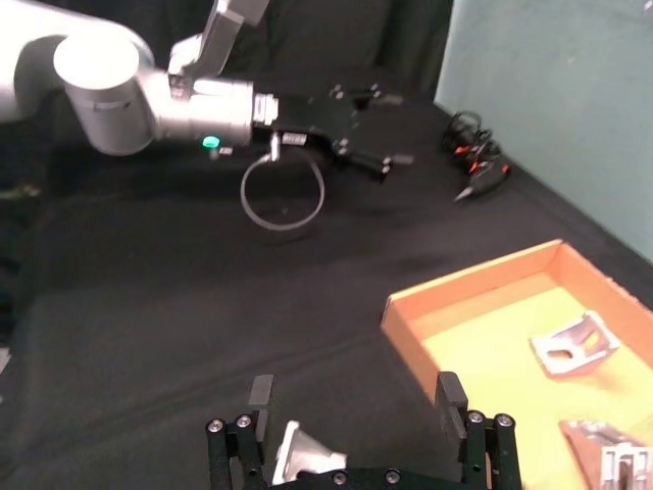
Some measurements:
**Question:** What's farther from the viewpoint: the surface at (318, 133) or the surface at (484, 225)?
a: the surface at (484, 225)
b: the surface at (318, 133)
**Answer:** a: the surface at (484, 225)

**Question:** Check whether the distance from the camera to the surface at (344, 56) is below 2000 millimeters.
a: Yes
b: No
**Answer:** a: Yes

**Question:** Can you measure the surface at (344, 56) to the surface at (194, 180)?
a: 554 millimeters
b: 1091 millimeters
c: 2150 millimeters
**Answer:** a: 554 millimeters

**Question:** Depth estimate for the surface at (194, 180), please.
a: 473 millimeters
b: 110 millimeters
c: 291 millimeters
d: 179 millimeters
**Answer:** a: 473 millimeters

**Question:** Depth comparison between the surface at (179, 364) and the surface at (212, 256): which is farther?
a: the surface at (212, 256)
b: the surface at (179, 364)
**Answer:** a: the surface at (212, 256)

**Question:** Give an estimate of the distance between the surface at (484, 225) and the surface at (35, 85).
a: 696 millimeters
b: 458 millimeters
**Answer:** b: 458 millimeters

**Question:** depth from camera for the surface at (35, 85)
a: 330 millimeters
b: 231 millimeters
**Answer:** a: 330 millimeters

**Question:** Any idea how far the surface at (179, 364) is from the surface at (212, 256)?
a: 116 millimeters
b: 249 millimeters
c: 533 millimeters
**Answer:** a: 116 millimeters

